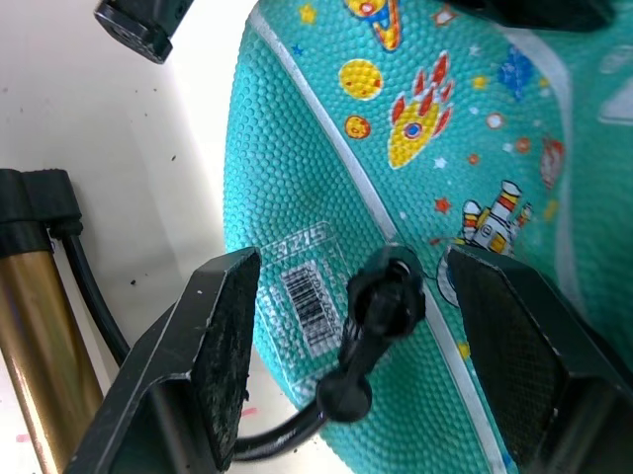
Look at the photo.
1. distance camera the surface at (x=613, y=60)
approx. 3.0 inches
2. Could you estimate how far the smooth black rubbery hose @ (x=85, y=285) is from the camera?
approx. 7.5 inches
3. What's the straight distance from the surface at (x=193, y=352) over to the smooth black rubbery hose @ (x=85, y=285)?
approx. 6.3 inches
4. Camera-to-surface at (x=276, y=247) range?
approx. 4.9 inches
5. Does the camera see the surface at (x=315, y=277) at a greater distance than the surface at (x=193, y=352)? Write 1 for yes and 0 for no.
1
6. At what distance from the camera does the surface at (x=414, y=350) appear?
approx. 4.3 inches
